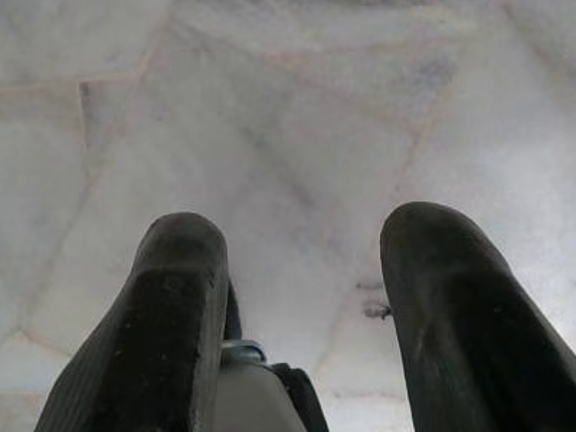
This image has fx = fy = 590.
I'd like to know the distance between point (526, 213) and the marble floor at pixel (19, 41).

The distance of point (526, 213) from the marble floor at pixel (19, 41) is about 0.601 m.

Quick check: how far is point (369, 111) from point (321, 357)?

In the real scene, point (369, 111) and point (321, 357) are separated by 0.281 m, point to point.

is the marble floor at pixel (19, 41) closer than 0.3 m to the camera

No

